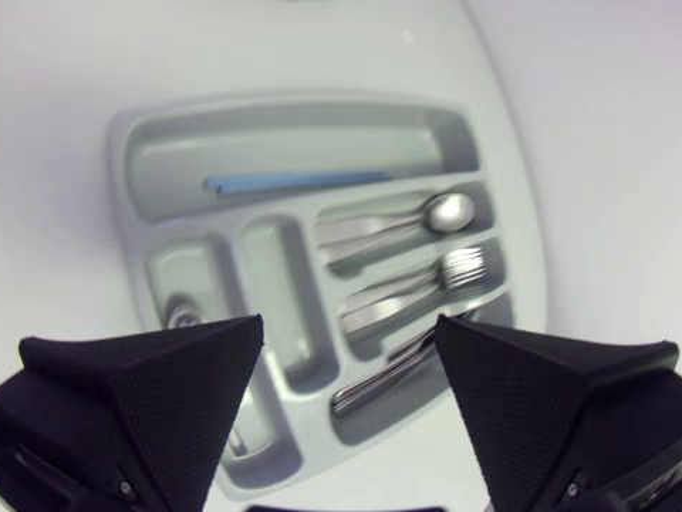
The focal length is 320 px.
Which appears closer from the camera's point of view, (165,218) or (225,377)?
(225,377)

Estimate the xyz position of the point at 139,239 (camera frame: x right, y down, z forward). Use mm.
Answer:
(-119, -8, 164)

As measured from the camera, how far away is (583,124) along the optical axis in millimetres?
423

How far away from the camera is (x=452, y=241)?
0.306 metres

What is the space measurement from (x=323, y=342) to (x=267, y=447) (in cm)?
10.0

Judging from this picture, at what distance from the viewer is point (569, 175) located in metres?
0.475

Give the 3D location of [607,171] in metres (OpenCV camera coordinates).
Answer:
(0.465, -0.142, 0.408)

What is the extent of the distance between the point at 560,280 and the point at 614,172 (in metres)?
0.239

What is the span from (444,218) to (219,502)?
0.352 metres

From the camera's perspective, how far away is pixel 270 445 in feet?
0.717

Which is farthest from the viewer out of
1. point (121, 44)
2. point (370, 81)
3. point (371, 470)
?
point (370, 81)

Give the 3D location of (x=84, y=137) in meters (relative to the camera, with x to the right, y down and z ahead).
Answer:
(-0.189, -0.083, 0.168)

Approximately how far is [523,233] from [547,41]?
38.4 cm

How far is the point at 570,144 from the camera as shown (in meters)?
0.456

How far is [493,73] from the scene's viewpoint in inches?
20.59

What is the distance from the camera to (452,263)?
0.341 metres

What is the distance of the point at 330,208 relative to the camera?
227 mm

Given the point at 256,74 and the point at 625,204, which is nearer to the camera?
the point at 256,74

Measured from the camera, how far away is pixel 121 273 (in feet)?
0.600

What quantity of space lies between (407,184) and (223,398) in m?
0.223

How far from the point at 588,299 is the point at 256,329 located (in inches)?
24.98

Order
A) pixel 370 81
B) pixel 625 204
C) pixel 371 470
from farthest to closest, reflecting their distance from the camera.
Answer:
pixel 625 204 → pixel 370 81 → pixel 371 470

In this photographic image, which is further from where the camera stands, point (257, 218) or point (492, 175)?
point (492, 175)
